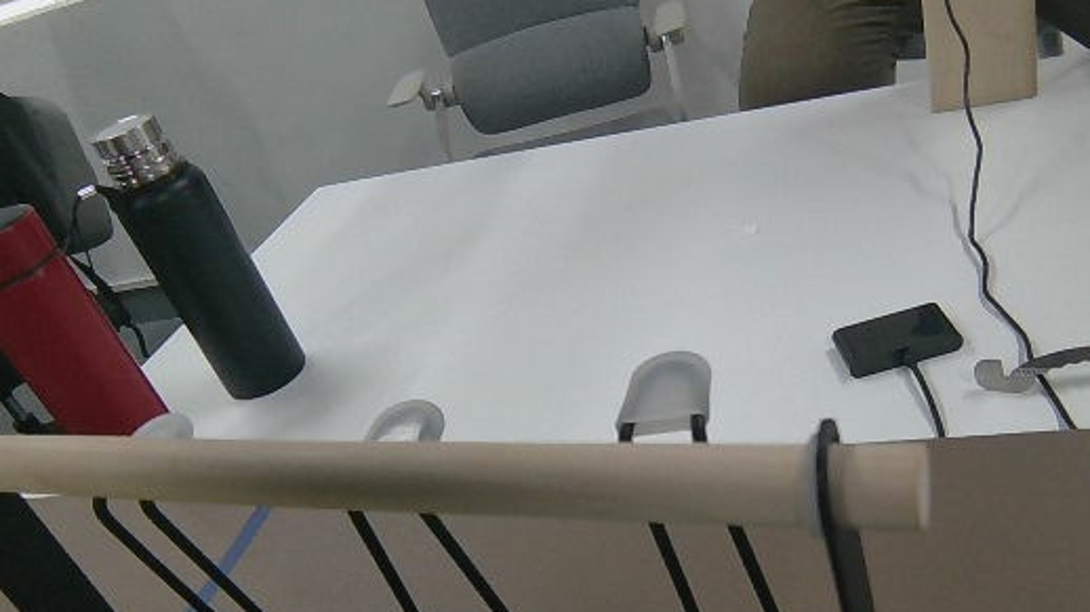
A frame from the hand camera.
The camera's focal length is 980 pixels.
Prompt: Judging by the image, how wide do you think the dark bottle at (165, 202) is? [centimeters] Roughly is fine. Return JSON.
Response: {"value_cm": 7}

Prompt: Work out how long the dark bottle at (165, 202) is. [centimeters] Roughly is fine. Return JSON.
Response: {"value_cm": 23}

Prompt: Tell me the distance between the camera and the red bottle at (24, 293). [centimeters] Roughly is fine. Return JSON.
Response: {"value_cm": 60}

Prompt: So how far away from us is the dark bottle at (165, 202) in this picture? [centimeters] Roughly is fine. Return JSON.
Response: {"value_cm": 72}

